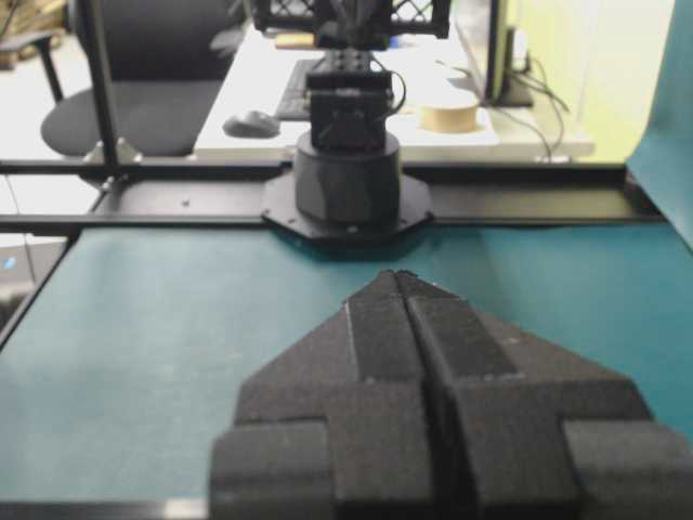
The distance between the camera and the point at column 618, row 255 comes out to 0.55 m.
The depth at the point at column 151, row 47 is 1.87 m.
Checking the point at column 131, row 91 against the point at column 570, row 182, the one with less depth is the point at column 570, row 182.
